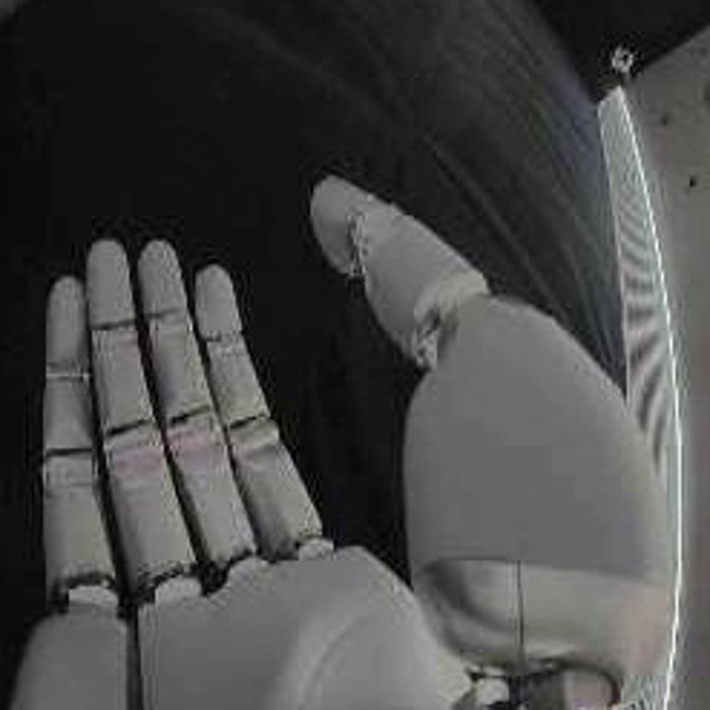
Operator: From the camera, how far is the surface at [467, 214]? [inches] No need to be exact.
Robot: Estimated at 43 in.
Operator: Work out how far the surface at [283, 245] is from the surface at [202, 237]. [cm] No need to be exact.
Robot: Straight line: 15 cm.
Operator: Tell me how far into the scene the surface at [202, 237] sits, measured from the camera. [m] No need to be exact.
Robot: Maybe 0.60 m.
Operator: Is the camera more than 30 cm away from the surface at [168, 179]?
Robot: yep
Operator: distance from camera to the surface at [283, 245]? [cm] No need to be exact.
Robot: Roughly 69 cm from the viewpoint.
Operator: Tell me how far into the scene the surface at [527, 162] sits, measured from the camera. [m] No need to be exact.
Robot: Roughly 1.44 m from the viewpoint.
